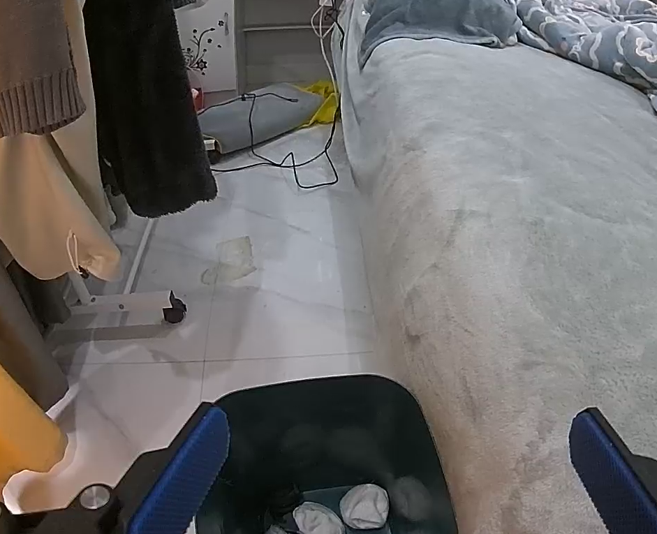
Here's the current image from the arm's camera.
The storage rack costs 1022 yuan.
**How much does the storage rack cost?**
1022 yuan

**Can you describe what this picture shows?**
A gripper with blue pads is open above a dark bin with a few white bundled items inside, next to a bed with a grey cover and a rack of hanging clothes on a pale tiled floor.

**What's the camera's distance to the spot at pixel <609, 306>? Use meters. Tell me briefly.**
0.263 metres or so.

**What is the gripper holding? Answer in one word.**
Nothing

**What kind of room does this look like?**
A bedroom

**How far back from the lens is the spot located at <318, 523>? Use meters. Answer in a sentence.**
Its depth is about 0.509 metres.

